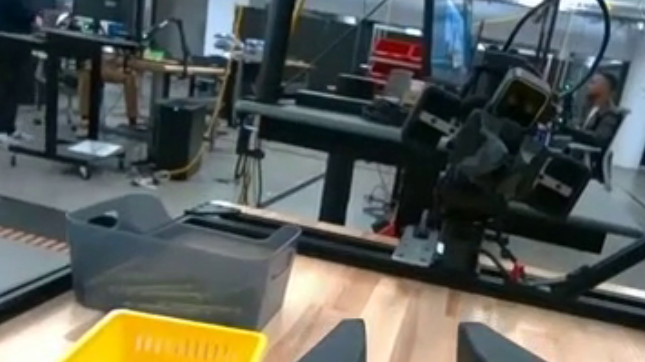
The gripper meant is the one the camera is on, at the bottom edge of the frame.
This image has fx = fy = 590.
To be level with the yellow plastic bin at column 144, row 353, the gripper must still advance 27.4 centimetres.
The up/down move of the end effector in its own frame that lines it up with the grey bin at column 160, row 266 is 13.7 centimetres down.
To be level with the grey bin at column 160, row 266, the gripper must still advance 37.6 centimetres.
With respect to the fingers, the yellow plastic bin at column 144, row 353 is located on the left.
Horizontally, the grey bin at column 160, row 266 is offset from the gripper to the left.
